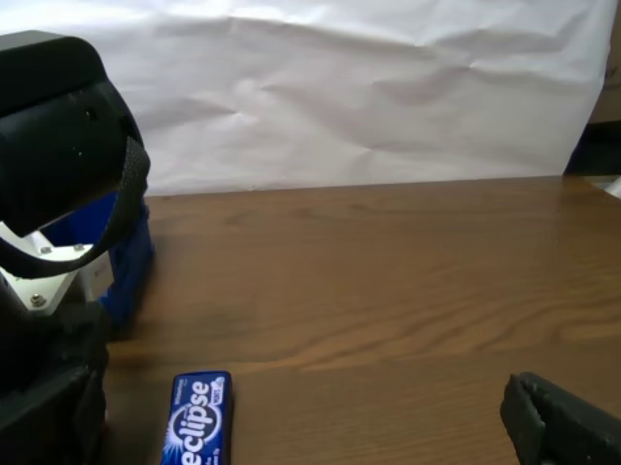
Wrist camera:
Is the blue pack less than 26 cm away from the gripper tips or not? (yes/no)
Yes
